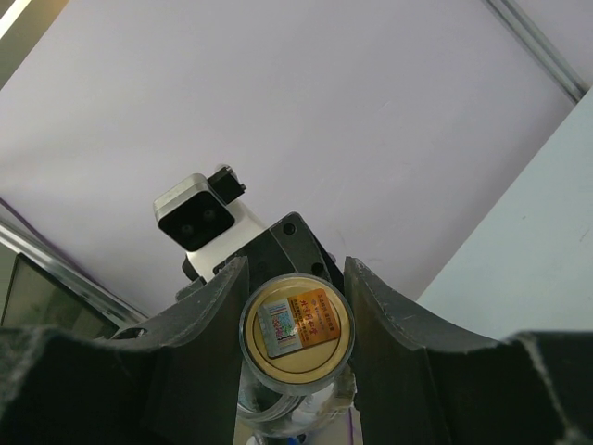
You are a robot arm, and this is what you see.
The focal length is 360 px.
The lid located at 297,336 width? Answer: 3.5 centimeters
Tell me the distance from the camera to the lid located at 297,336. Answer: 11.4 centimeters
